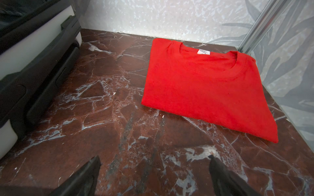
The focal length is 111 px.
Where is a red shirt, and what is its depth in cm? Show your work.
Location: (203, 88)
Edges: (148, 66), (265, 99)
Size in the image = √((265 − 148)² + (99 − 66)²) = 122 px
True size ≈ 24.8 cm
Distance from the camera = focal length × true size / size in the image = 111 × 24.8 / 122 = 22.6 cm
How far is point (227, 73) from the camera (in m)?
0.260
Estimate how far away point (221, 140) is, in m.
0.180
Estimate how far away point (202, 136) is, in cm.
18.1
